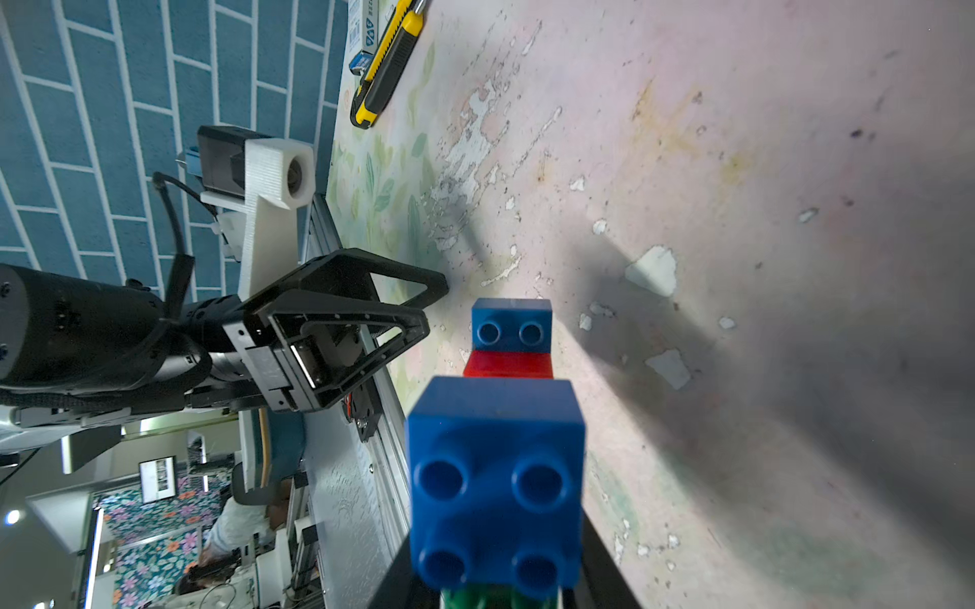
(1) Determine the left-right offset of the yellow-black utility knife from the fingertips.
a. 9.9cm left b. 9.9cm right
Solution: a. 9.9cm left
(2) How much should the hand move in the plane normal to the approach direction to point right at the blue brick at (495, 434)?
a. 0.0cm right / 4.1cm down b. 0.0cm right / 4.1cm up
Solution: b. 0.0cm right / 4.1cm up
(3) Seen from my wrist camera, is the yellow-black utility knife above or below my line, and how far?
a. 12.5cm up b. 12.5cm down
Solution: a. 12.5cm up
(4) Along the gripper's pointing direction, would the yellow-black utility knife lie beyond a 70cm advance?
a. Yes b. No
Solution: b. No
